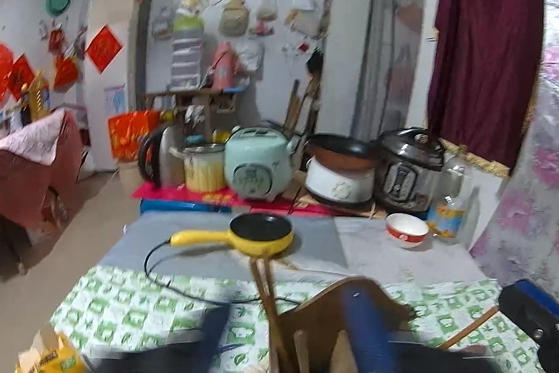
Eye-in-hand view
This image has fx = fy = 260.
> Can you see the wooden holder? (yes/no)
Yes.
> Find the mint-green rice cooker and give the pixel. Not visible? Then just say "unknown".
(256, 162)
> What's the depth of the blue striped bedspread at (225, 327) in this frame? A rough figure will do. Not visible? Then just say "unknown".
unknown
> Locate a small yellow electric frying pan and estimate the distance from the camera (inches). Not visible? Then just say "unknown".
(262, 235), 22 inches
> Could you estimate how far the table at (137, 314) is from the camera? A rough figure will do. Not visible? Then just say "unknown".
About 14 inches.
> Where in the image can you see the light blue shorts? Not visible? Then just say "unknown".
unknown
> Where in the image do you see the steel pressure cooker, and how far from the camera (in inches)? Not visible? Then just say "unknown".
(410, 170), 29 inches
